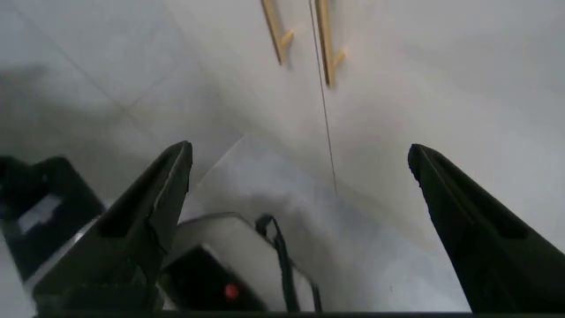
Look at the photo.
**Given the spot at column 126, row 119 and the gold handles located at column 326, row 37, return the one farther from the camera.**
the spot at column 126, row 119

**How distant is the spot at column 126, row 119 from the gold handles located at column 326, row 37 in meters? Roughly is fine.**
Just about 0.55 m.

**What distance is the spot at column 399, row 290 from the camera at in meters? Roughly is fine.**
I'd estimate 0.69 m.

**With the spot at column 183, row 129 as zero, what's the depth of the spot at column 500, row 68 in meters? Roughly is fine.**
My estimate is -0.56 m.

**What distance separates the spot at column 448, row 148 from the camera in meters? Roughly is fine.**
Roughly 0.40 m from the viewpoint.

